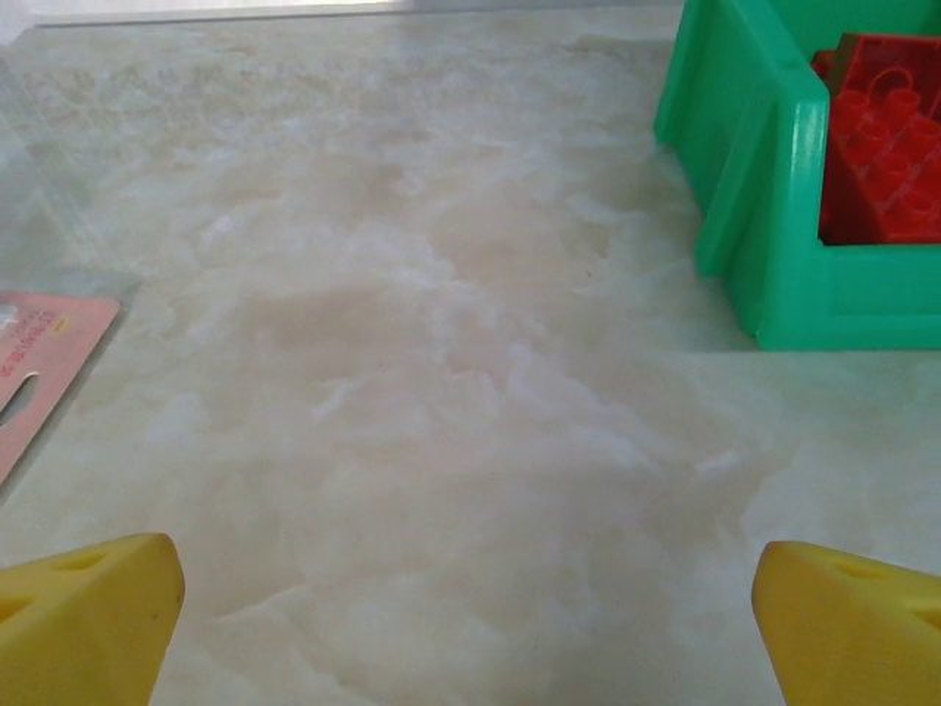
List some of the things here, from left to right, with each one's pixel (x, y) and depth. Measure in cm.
1. clear plastic package: [63, 291], 22.0 cm
2. green plastic bin: [743, 108], 18.9 cm
3. red toy brick: [882, 177], 17.1 cm

